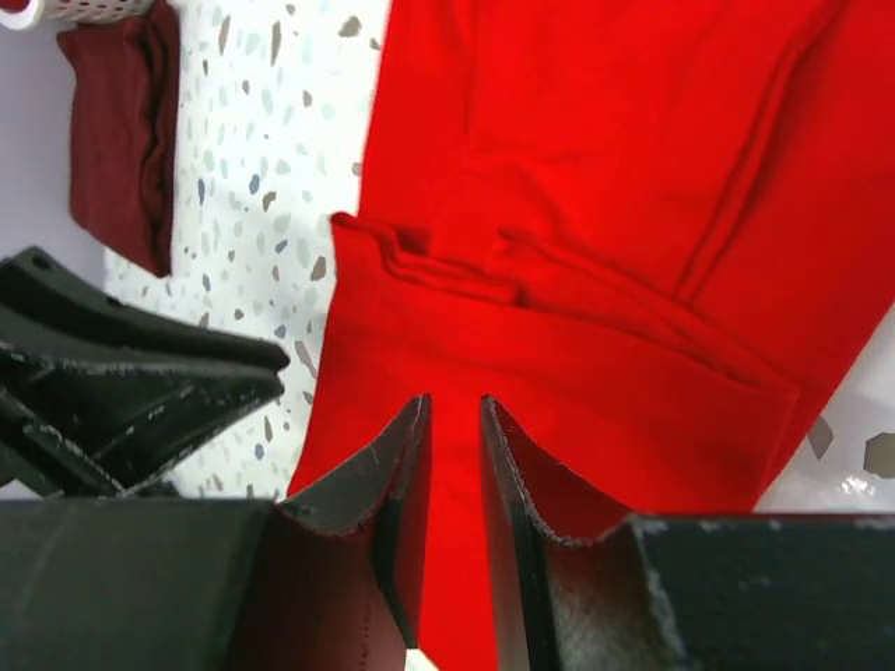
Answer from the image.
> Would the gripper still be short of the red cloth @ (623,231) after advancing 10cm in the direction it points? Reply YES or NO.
NO
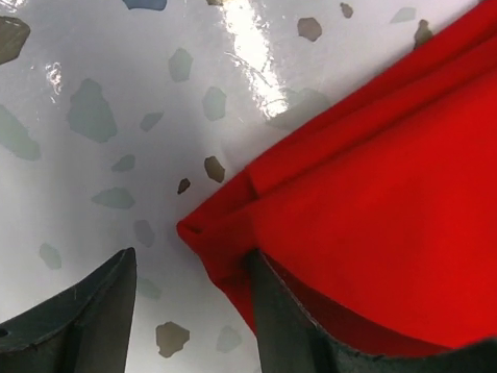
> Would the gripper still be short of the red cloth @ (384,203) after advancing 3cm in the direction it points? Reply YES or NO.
NO
